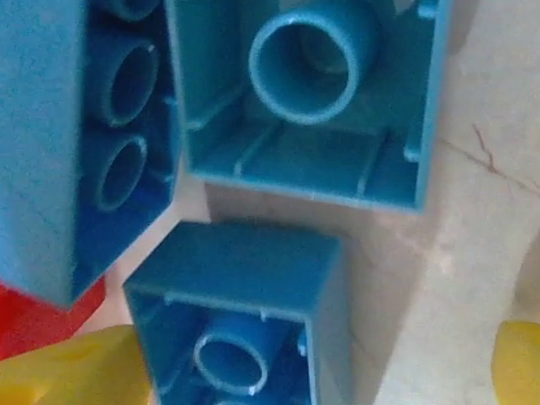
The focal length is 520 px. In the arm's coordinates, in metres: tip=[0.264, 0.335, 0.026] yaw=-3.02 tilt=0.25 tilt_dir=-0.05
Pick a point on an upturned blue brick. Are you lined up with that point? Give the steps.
Upturned blue brick: pixel (252, 352)
Spot straight below the gripper: (320, 351)
Offset right in the picture ~ -0.009 m
Offset up in the picture ~ 0.008 m
Picture right, in the arm's axes = (cos(yaw), sin(yaw)) = (cos(-3.02), sin(-3.02)) = (-0.993, -0.121)
Picture up, in the arm's axes = (-sin(yaw), cos(yaw)) = (0.121, -0.993)
Move = offset right * picture right + offset up * picture up = -0.009 * (-0.993, -0.121) + 0.008 * (0.121, -0.993) = (0.010, -0.007) m
Goal = tip + move = (0.264, 0.335) + (0.010, -0.007) = (0.274, 0.328) m
Length of the move = sqrt(0.010**2 + (-0.007)**2) = 0.012 m
Lined up (within 0.02 m)? 0.012 < 0.02, so yes
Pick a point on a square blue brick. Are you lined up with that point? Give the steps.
Square blue brick: pixel (311, 65)
Spot straight below the gripper: (320, 351)
Offset right in the picture ~ -0.002 m
Offset up in the picture ~ 0.052 m
Picture right, in the arm's axes = (cos(yaw), sin(yaw)) = (cos(-3.02), sin(-3.02)) = (-0.993, -0.121)
Picture up, in the arm's axes = (-sin(yaw), cos(yaw)) = (0.121, -0.993)
Move = offset right * picture right + offset up * picture up = -0.002 * (-0.993, -0.121) + 0.052 * (0.121, -0.993) = (0.008, -0.051) m
Goal = tip + move = (0.264, 0.335) + (0.008, -0.051) = (0.272, 0.284) m
Length of the move = sqrt(0.008**2 + (-0.051)**2) = 0.052 m
Lined up (within 0.02 m)? 0.052 >= 0.02, so no
